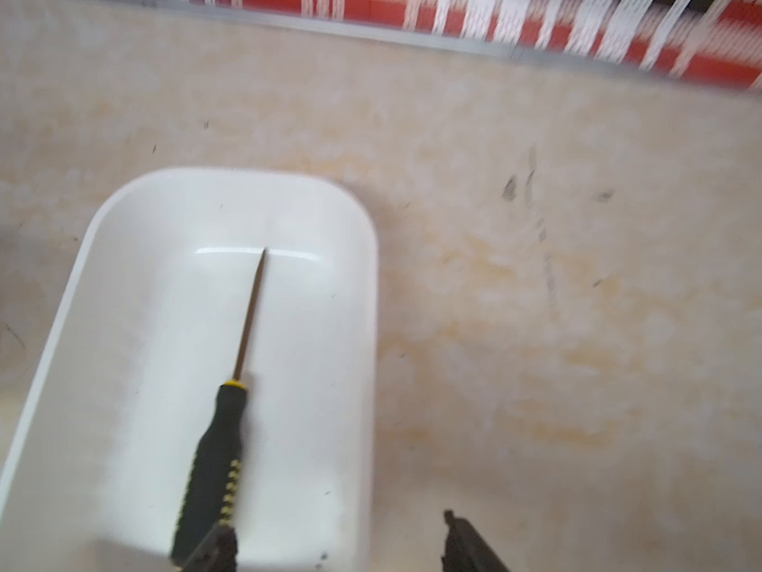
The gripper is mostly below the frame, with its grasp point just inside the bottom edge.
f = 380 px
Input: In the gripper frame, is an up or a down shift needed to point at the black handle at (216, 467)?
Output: down
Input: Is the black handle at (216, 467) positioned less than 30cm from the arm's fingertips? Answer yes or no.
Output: yes
